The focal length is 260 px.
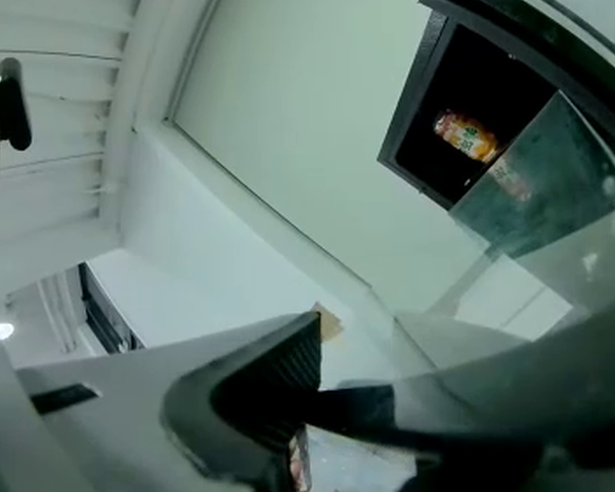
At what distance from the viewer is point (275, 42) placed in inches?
43.00

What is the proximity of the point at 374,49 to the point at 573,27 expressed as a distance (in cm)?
107.8

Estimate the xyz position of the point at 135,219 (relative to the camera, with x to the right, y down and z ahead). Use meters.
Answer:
(-1.304, -0.140, 1.918)

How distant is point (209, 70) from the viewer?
136.0 centimetres

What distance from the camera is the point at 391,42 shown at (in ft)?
2.765

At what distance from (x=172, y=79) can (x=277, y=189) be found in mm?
1055

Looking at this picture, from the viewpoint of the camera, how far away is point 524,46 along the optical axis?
0.354 feet

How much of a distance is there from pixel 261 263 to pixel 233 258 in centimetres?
19.3

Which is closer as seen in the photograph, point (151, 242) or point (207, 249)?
point (207, 249)

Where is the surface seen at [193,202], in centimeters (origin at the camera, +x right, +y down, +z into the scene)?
(-65.1, -22.5, 148.5)

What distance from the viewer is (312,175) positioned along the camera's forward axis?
1268mm

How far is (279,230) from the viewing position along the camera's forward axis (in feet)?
4.574

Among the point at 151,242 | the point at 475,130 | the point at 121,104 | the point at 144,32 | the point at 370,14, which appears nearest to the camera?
the point at 475,130

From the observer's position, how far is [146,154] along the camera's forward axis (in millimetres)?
1603

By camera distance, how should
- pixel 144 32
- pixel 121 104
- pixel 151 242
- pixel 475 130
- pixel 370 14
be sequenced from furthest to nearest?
1. pixel 151 242
2. pixel 121 104
3. pixel 144 32
4. pixel 370 14
5. pixel 475 130

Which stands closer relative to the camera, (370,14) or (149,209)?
(370,14)

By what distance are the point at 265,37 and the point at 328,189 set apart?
2.876ft

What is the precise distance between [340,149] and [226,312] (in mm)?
1197

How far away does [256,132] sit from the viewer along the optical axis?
1337 mm

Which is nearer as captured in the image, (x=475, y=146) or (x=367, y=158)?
(x=475, y=146)

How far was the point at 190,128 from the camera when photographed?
1585 mm

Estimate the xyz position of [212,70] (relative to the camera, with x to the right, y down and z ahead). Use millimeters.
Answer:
(-613, -994, 1344)

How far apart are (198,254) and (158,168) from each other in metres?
0.590
